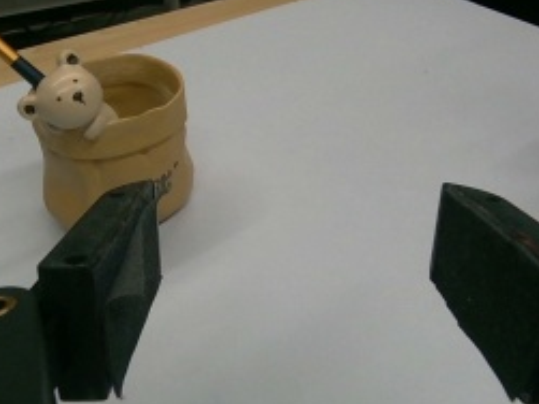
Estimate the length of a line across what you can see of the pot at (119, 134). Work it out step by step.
Physical size ≈ 7.1 cm
Edges: (39, 141), (185, 131)
Size in pixels = √((185 - 39)² + (141 - 131)²) = 146 px
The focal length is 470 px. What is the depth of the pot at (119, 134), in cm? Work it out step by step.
Depth = focal length × physical size / size in pixels = 470 × 7.1 / 146 = 22.9 cm
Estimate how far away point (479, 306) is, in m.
0.085
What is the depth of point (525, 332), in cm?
7.3
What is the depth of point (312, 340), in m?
0.226
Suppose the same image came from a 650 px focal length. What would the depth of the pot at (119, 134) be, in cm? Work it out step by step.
Depth = focal length × physical size / size in pixels = 650 × 7.1 / 146 = 31.6 cm
